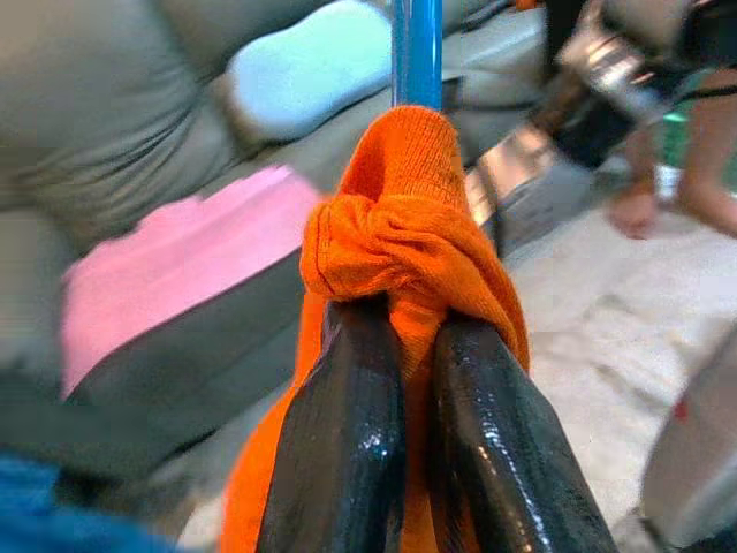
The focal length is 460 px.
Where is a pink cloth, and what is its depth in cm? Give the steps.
Position in the image: (198, 247)
Opposite edges: (62, 333), (303, 180)
Size in the image = √((303 − 62)² + (333 − 180)²) = 285 px
True size ≈ 53.9 cm
Distance from the camera = focal length × true size / size in the image = 460 × 53.9 / 285 = 87.0 cm
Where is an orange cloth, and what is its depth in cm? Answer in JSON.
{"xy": [397, 233], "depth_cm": 7.5}
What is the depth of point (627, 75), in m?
0.250
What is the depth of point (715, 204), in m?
1.003
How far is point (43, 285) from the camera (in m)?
0.911
